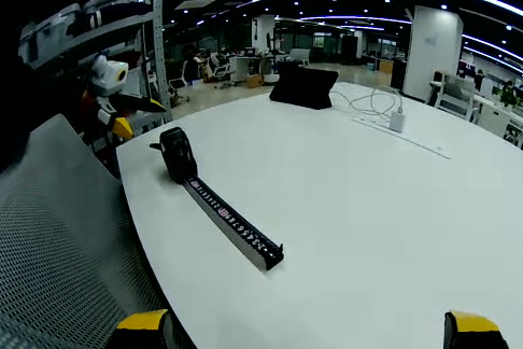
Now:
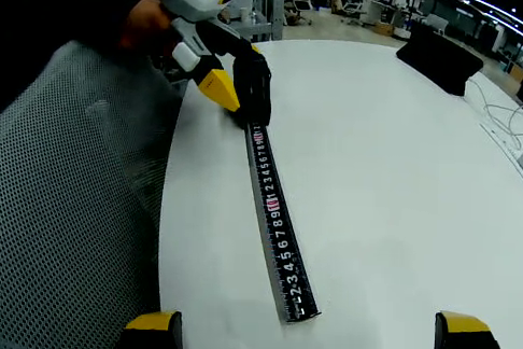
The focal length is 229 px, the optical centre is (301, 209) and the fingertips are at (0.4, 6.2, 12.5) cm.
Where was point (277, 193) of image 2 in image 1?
[223, 206]
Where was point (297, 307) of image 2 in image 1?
[267, 255]
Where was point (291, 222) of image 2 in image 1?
[241, 216]
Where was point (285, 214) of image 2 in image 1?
[235, 213]
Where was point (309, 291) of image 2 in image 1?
[270, 241]
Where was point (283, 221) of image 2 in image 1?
[235, 217]
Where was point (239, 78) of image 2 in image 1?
[166, 146]
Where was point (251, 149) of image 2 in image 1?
[193, 191]
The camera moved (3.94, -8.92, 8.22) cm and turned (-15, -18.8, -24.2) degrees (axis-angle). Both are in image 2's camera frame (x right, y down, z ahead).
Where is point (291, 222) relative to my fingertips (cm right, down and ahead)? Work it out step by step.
Same point in image 1: (241, 216)
Lens distortion: small
Without the rotation = (241, 216) rotated by (15, 18.8, 24.2) degrees = (330, 147)
Parallax in y = 147 − 222 = -75 px
Pixels from centre = 147 − 209 = -62 px
Depth = (focal length × move down − pixels from centre × move ahead) / parallax = (229 × (-8.92) − (-62) × 8.22) / (-75) = (-2042.68 − (-509.64)) / (-75) = -1533.04 / (-75) = 20.4 cm
Right of the camera = (x − centre x) × depth / focal length = (291 − 301) × 20.4 / 229 = -0.9 cm
Down from the camera = (y − centre y) × depth / focal length = (222 − 209) × 20.4 / 229 = 1.2 cm
From the fingertips = (right, down, depth) − fingertips = (-0.9, 1.2, 20.4) − (0.4, 6.2, 12.5) = (-1.3, -5.0, 7.9) cm
Between the fingers? no
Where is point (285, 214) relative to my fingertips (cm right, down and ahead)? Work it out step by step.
Same point in image 1: (235, 213)
Lens distortion: small
Without the rotation = (235, 213) rotated by (15, 18.8, 24.2) degrees = (326, 142)
Parallax in y = 142 − 214 = -72 px
Pixels from centre = 142 − 209 = -67 px
Depth = (focal length × move down − pixels from centre × move ahead) / parallax = (229 × (-8.92) − (-67) × 8.22) / (-72) = (-2042.68 − (-550.74)) / (-72) = -1491.94 / (-72) = 20.7 cm
Right of the camera = (x − centre x) × depth / focal length = (285 − 301) × 20.7 / 229 = -1.4 cm
Down from the camera = (y − centre y) × depth / focal length = (214 − 209) × 20.7 / 229 = 0.5 cm
From the fingertips = (right, down, depth) − fingertips = (-1.4, 0.5, 20.7) − (0.4, 6.2, 12.5) = (-1.8, -5.7, 8.2) cm
Between the fingers? no
